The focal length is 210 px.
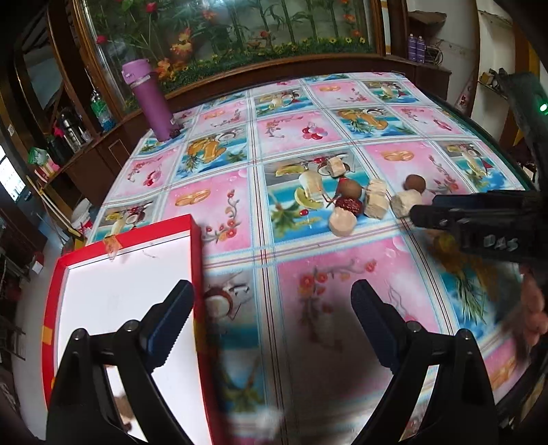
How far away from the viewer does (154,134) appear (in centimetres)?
41.3

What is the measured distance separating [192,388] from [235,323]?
68 mm

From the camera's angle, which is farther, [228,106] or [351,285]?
[228,106]

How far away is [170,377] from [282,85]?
23.81 inches

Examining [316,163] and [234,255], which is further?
[316,163]

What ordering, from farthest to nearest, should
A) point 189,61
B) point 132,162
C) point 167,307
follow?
point 189,61 > point 132,162 > point 167,307

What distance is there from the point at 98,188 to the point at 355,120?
64.74 inches

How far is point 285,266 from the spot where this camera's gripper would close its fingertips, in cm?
5.0

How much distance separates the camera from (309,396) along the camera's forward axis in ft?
0.357

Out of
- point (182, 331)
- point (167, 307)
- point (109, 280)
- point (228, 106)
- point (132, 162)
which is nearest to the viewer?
point (167, 307)

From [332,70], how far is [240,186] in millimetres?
1227

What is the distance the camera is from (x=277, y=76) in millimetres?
998

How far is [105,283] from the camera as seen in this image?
0.190 meters

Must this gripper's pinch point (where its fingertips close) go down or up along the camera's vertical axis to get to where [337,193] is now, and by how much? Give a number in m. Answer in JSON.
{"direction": "up", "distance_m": 0.069}

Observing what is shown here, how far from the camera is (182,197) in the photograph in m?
0.268

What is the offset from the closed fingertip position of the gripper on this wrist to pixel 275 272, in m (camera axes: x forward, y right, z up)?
(0.047, 0.004, -0.006)

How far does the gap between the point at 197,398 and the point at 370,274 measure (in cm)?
17.2

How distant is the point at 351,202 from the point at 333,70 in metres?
1.253

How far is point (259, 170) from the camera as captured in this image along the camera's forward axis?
10.48 inches

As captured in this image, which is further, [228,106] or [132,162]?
[228,106]

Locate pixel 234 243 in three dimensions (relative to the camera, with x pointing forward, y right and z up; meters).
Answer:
(0.205, -0.036, -0.018)

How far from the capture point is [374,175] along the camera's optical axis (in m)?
0.225

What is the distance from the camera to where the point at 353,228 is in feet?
0.595

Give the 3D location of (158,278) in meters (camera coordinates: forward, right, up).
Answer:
(0.188, -0.115, -0.054)

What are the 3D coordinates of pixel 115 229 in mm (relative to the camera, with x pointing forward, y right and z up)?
(256, -238, -6)

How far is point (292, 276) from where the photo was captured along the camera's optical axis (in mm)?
172

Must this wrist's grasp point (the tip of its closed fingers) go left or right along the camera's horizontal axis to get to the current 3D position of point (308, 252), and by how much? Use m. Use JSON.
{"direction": "right", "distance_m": 0.033}
